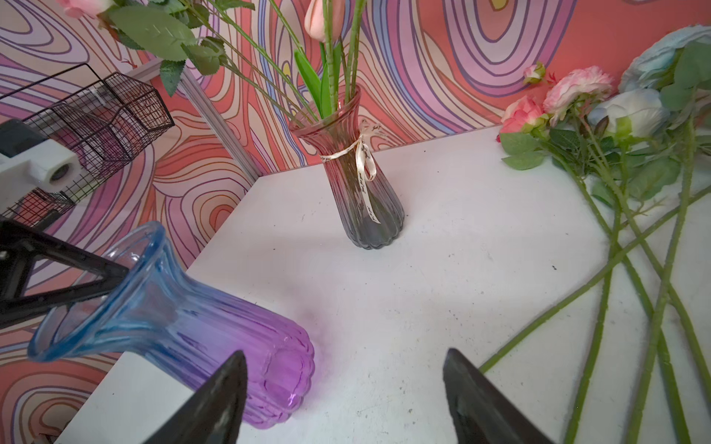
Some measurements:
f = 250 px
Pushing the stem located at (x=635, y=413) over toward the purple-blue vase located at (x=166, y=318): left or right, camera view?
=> left
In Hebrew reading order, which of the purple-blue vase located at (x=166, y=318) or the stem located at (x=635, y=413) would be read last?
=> the purple-blue vase
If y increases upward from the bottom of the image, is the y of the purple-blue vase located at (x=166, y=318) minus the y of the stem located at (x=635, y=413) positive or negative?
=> positive
